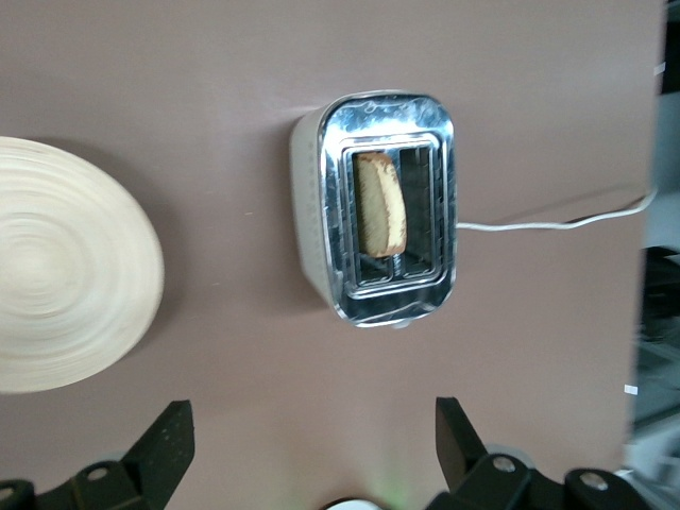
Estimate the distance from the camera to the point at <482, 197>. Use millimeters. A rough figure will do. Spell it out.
Six hundred sixty-three millimetres.
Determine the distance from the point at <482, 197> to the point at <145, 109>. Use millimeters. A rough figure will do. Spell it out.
Five hundred four millimetres.
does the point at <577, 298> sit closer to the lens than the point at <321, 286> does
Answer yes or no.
No.
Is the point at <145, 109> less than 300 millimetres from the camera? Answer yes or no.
No.
